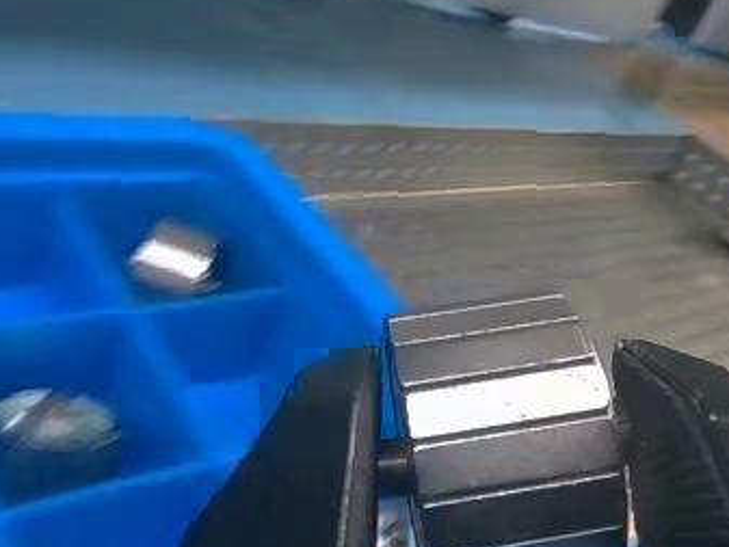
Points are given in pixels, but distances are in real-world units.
Q: how far is it the spot at column 425, row 429 to the spot at column 533, row 439
No need to be exact. Tell me briefly.
A: Roughly 0.01 m in a straight line.
Q: Give me the depth of the roller at column 505, row 448. No need to be exact. Tell me briefly.
A: I'd estimate 0.09 m.
Q: Give the depth of the spot at column 604, row 509 relative to the camera. No need to be exact. Tell me briefly.
A: About 0.09 m from the camera.
Q: How far from the camera would you say the spot at column 340, row 450 is? No need to be exact. Tell me briefly.
A: Approximately 0.08 m.
Q: At what distance from the camera does the spot at column 533, row 439 appear? No need to be exact. Tell me briefly.
A: Around 0.09 m.
Q: Between the spot at column 165, row 394 and the spot at column 550, row 446, what's the distance? No need to be exact. Tell me briefly.
A: About 0.14 m, straight-line.
